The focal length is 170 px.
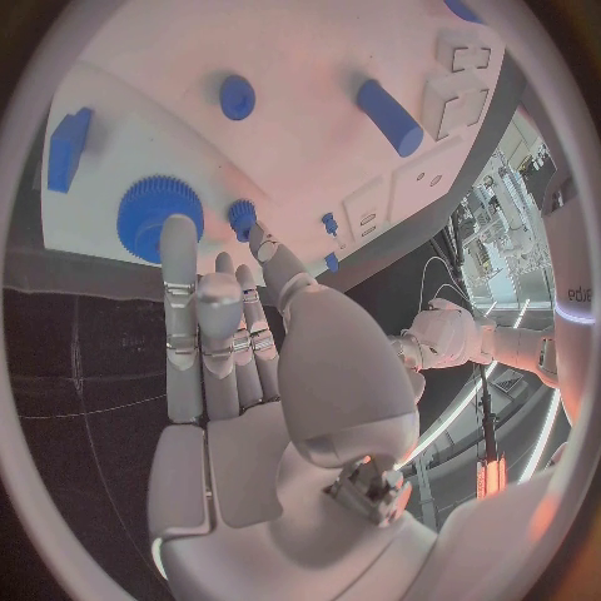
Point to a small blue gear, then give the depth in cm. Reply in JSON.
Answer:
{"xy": [241, 214], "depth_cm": 11.4}

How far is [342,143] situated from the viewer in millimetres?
93

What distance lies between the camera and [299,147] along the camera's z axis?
87mm

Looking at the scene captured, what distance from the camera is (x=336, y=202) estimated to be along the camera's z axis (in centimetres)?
16.8

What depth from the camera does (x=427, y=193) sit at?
0.204 m

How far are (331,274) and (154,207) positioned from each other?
14.52 inches

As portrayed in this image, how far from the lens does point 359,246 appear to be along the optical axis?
31.1 cm

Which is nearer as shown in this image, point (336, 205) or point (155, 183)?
point (155, 183)

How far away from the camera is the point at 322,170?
0.369 ft

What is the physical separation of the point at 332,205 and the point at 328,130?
0.092 metres

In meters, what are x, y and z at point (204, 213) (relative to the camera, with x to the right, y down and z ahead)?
(-0.069, -0.053, 0.111)

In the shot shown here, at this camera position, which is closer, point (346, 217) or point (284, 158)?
point (284, 158)

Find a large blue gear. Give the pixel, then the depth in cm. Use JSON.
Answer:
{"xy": [150, 205], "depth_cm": 6.8}

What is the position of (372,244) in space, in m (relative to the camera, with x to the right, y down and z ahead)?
(0.165, -0.095, 0.334)

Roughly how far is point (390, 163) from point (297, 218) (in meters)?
0.110

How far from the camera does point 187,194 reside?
0.275ft

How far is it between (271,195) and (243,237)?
0.032 m

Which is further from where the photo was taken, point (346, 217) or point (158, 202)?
point (346, 217)

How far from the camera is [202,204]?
0.103 metres

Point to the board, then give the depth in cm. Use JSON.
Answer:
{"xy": [313, 164], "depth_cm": 10.4}
